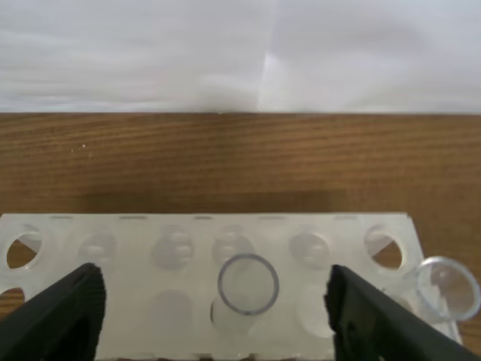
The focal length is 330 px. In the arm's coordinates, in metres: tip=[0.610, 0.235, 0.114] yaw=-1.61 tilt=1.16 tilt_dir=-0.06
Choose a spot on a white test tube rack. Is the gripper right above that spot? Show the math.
White test tube rack: pixel (194, 276)
Going straight down, the gripper lands at: (219, 306)
Offset right in the image ≈ -0.010 m
Offset up in the image ≈ 0.012 m
Image right, in the arm's axes = (cos(yaw), sin(yaw)) = (cos(-1.61), sin(-1.61)) = (-0.039, -0.999)
Image up, in the arm's axes = (-sin(yaw), cos(yaw)) = (0.999, -0.039)
Move = offset right * image right + offset up * image up = -0.010 * (-0.039, -0.999) + 0.012 * (0.999, -0.039) = (0.012, 0.010) m
Target = tip + move = (0.610, 0.235) + (0.012, 0.010) = (0.622, 0.245) m
Distance to move = sqrt(0.012^2 + 0.010^2) = 0.016 m
Lined up (within 0.02 m)? 0.016 < 0.02, so yes
